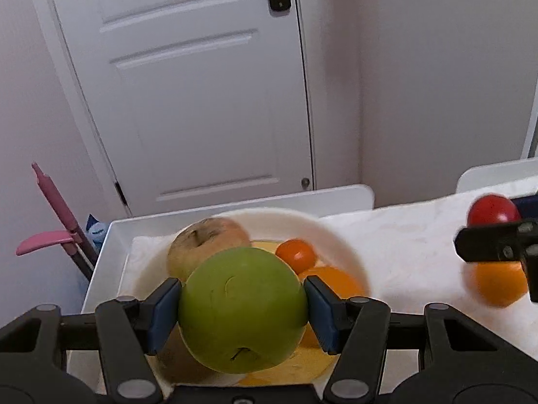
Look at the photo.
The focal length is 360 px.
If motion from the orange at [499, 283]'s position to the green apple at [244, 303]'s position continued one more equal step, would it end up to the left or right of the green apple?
left
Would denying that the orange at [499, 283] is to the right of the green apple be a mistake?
yes
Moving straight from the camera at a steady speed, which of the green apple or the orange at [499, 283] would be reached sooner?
the green apple
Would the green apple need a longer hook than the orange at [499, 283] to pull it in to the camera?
no
